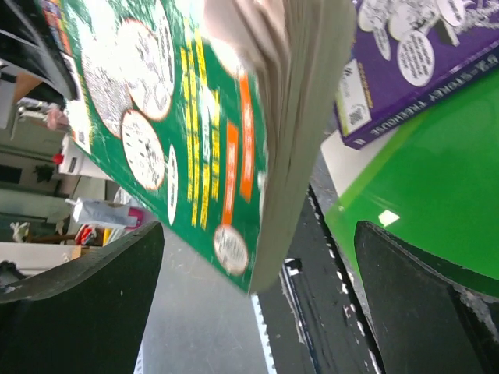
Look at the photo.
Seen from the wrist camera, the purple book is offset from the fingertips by 12 centimetres right.
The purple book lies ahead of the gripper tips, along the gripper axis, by 15 centimetres.
